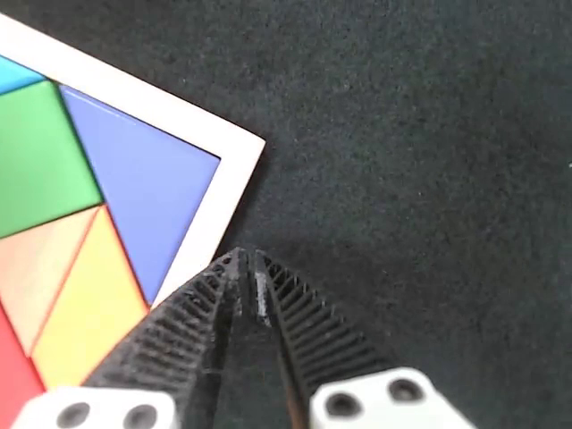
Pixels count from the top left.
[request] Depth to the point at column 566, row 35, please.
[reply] Roughly 14 centimeters.
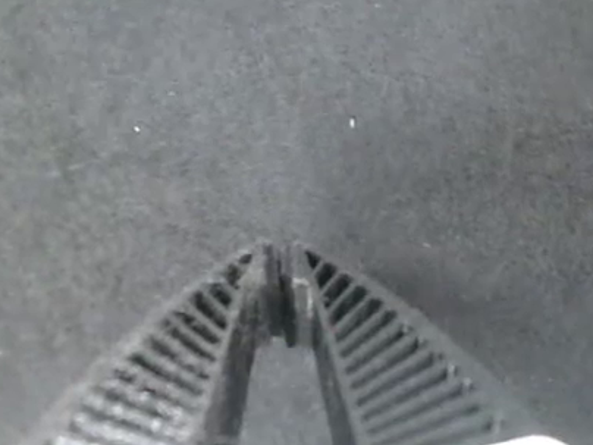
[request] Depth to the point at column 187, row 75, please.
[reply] Roughly 15 centimeters.
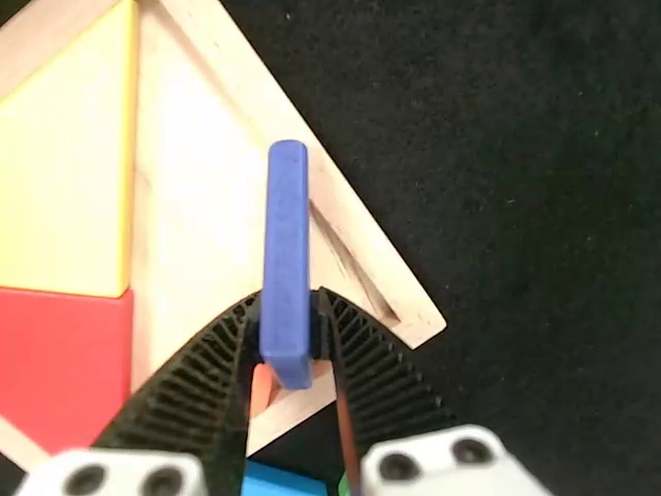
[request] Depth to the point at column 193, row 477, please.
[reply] Roughly 7 centimeters.
